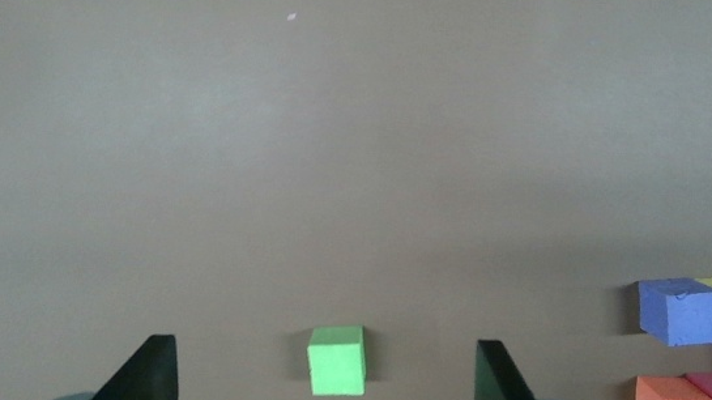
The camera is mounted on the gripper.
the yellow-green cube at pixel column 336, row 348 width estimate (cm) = 6.5
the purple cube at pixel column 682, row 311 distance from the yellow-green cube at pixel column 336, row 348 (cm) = 39.3
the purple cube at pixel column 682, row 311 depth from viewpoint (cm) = 56.4
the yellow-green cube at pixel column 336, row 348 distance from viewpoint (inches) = 22.8
